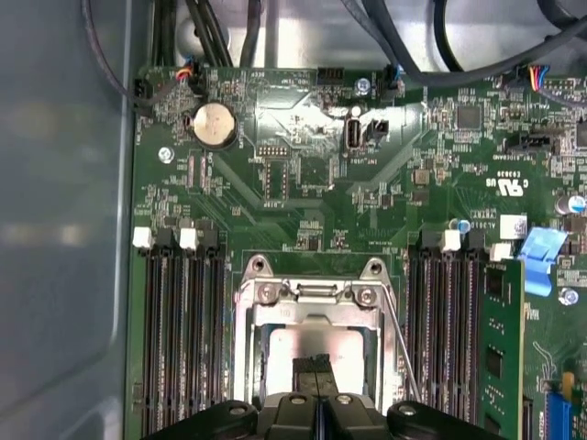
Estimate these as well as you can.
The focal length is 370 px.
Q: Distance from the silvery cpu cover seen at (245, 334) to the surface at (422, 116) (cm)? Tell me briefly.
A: Best guess: 13.4 cm.
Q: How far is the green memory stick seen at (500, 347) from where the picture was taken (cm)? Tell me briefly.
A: Around 15.1 cm.
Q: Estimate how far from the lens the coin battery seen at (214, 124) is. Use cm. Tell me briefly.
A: About 17.0 cm from the camera.
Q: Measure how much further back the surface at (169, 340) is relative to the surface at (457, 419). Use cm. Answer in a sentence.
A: The surface at (169, 340) sits 7.3 cm further back.
